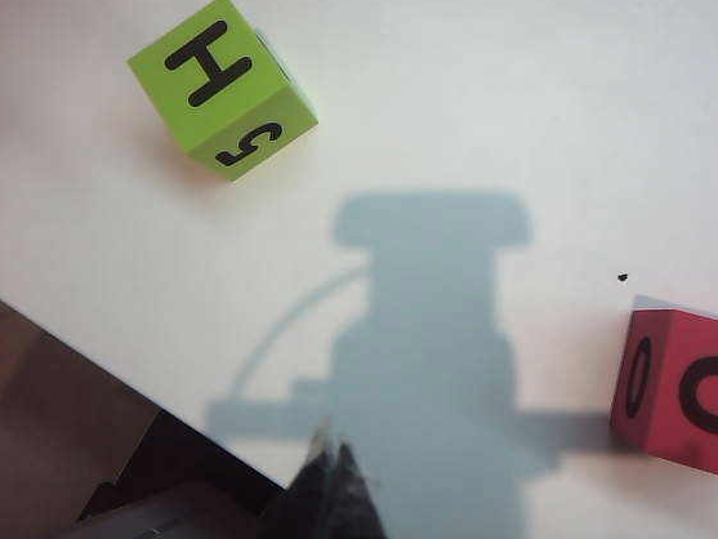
[request] A tray lid slides in from the camera's right side. Which is hidden last: the green block at (230, 106) or the red block at (703, 402)?
[reply] The green block
[request] To push the red block at (703, 402) away from the green block at (230, 106), should I put my hand on the right or left side of the red block at (703, 402), as seen from the camera?
[reply] Left
